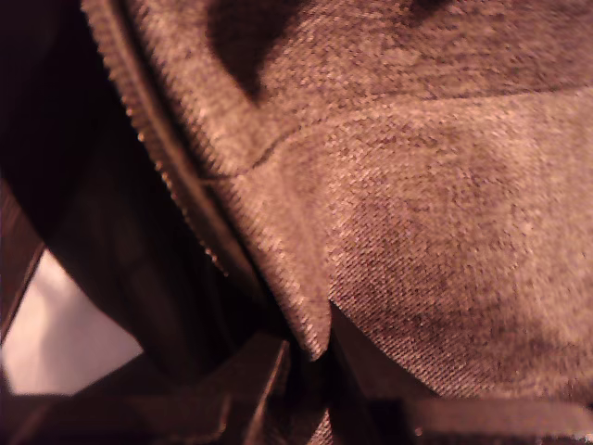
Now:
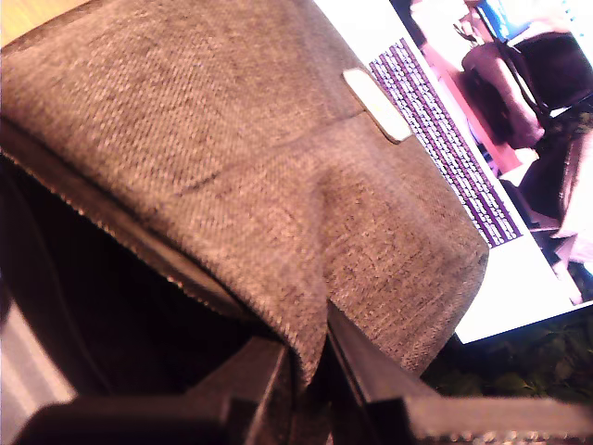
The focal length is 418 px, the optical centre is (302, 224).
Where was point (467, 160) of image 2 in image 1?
out of view
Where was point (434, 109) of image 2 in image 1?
out of view
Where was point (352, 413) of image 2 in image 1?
on the gripper
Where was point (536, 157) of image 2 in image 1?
out of view
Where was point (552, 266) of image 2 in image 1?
out of view
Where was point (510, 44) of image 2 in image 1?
out of view
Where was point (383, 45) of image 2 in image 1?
out of view
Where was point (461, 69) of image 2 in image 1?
out of view
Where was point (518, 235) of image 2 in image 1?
out of view
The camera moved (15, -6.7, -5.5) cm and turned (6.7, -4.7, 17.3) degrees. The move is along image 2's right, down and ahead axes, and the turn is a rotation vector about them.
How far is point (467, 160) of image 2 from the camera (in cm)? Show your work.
In image 1: out of view, so can't triangulate
Estimated depth ≈ 50.6 cm
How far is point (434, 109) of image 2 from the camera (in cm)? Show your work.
In image 1: out of view, so can't triangulate
Estimated depth ≈ 50.7 cm
